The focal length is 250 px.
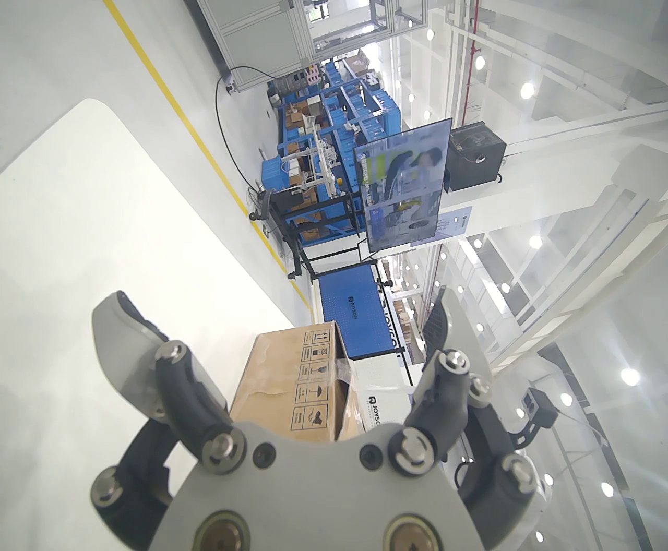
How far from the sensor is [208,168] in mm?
1703

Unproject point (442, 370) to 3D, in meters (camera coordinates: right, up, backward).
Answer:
(0.038, -0.028, -0.076)

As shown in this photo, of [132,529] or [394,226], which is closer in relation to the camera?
[132,529]

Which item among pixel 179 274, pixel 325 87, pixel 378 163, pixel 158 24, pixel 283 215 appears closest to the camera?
pixel 179 274

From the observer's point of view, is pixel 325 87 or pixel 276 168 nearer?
pixel 276 168

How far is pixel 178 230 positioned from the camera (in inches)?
13.48

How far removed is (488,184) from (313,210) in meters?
2.515

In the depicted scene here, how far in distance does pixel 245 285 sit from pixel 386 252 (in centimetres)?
352.4

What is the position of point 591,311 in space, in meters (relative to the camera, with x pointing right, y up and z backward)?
(4.750, -0.541, -4.023)

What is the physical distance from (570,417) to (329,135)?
22.081 ft

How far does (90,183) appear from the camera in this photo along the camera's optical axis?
225 millimetres

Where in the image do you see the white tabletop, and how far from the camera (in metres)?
[104, 209], 0.235 metres

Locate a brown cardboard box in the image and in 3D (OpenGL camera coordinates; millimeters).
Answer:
(293,387), at (-38, -155, -359)

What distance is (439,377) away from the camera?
76 mm

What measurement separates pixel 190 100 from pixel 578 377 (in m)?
6.850

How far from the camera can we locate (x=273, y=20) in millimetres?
2108

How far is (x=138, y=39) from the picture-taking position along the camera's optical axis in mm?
1179

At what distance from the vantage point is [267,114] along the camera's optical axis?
3.980 meters

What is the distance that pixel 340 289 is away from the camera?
4124 millimetres
